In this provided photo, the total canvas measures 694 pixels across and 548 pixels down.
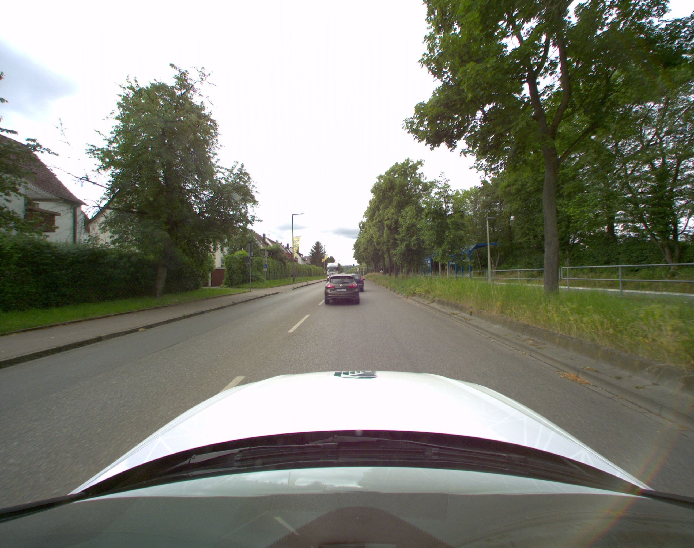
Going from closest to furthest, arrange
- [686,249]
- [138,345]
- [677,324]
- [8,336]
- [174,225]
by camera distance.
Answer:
[677,324]
[138,345]
[8,336]
[174,225]
[686,249]

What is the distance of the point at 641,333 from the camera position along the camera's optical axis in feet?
12.2

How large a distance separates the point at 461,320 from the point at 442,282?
20.3 feet

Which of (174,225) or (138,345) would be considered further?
(174,225)

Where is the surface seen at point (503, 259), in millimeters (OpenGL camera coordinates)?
(21627, 1754, -37046)

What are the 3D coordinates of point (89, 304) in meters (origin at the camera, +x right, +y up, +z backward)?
(-11.02, -1.34, -10.92)

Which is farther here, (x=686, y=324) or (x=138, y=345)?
(x=138, y=345)

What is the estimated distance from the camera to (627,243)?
1943 centimetres

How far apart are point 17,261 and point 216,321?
25.3ft

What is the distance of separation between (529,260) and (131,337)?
119 feet

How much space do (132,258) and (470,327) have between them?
56.6 ft

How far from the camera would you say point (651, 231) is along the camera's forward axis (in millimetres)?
16641

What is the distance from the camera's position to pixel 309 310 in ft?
36.0

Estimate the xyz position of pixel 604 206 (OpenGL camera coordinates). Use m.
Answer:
(18.61, 4.77, -19.12)

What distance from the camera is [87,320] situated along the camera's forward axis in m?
8.80

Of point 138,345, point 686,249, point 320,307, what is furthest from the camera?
point 686,249

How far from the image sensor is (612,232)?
69.0ft

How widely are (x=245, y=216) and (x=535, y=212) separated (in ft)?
87.3

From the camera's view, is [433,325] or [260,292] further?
[260,292]

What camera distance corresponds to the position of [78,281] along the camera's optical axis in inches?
483

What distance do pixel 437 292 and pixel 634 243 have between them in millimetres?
18277

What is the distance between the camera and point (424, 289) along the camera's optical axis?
43.8 feet

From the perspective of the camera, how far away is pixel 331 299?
12.4m
